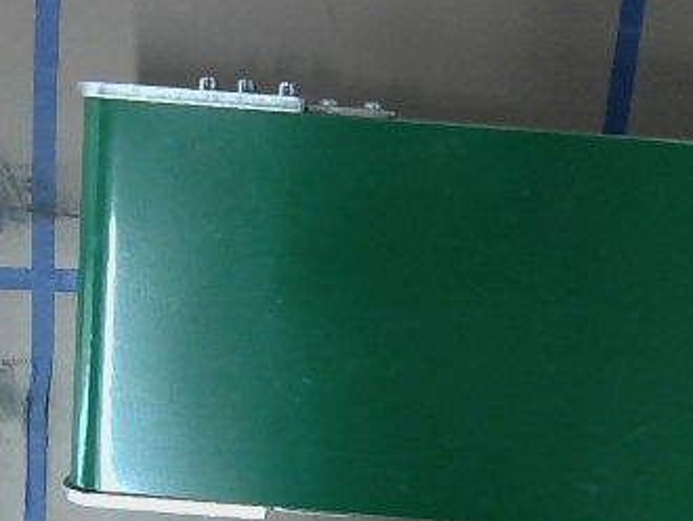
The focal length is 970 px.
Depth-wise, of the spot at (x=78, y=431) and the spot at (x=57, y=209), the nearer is the spot at (x=78, y=431).
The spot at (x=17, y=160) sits 41.8cm from the camera.
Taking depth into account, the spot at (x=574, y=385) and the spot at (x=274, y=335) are 11.4cm apart.
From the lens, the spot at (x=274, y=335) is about 36.2cm away.
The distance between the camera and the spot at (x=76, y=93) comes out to 41.6cm.
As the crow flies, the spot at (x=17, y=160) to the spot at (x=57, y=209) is 2.7cm.
